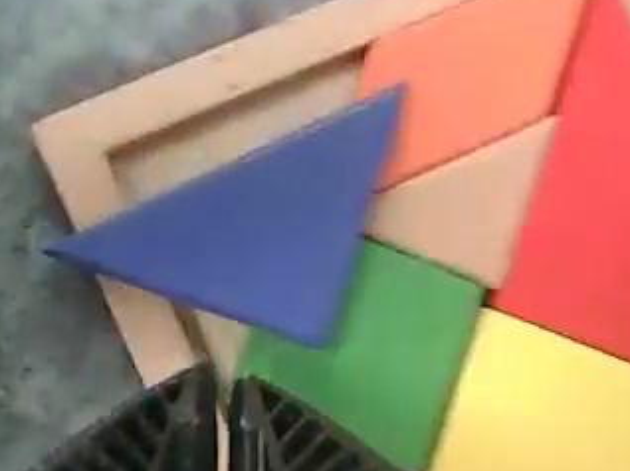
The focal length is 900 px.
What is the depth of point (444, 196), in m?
0.163
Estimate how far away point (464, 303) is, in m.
0.161
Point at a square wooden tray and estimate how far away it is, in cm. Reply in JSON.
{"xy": [327, 24], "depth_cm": 16.4}
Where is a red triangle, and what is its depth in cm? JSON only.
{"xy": [625, 218], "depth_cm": 16.7}
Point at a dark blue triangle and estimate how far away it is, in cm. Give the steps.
Location: (238, 226)
Edges: (223, 164), (307, 346)
Apparent size = sqrt((307 - 223)^2 + (346 - 164)^2) = 200 px
Actual size ≈ 3.4 cm
Distance from the camera = focal length * actual size / apparent size = 900 * 3.4 / 200 = 15.3 cm
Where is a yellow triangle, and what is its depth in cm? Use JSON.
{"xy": [589, 446], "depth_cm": 16.4}
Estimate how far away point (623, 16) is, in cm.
17.2
